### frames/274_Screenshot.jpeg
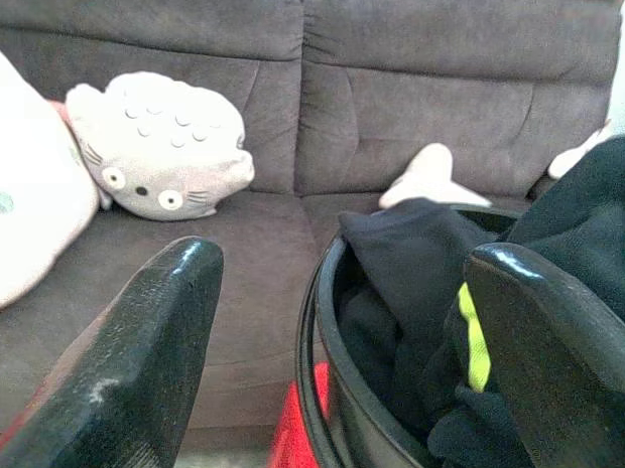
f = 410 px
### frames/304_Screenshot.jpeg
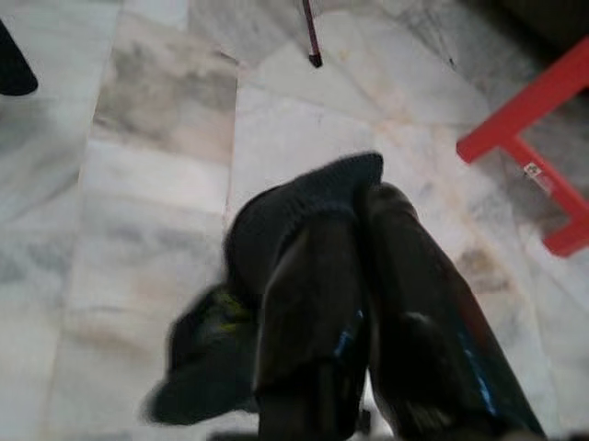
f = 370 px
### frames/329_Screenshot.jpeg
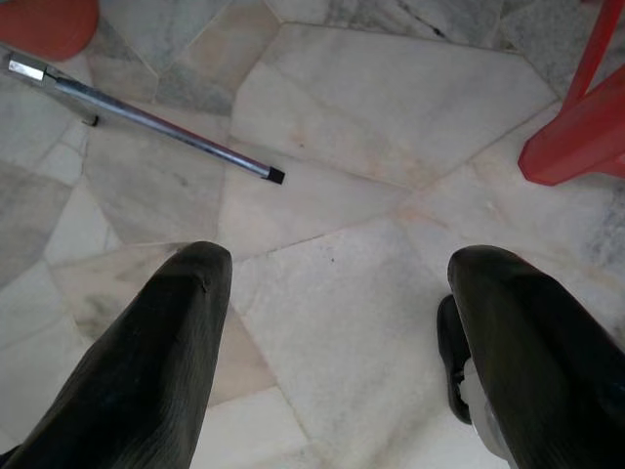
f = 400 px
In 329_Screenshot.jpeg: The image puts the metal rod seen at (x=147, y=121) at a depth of 0.51m.
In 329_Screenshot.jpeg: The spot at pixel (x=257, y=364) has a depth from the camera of 0.67m.
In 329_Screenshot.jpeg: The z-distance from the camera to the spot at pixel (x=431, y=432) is 0.60m.
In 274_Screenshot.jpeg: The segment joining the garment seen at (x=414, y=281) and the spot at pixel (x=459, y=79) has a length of 0.87m.
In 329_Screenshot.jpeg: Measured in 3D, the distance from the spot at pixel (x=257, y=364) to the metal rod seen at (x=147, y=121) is 0.41m.
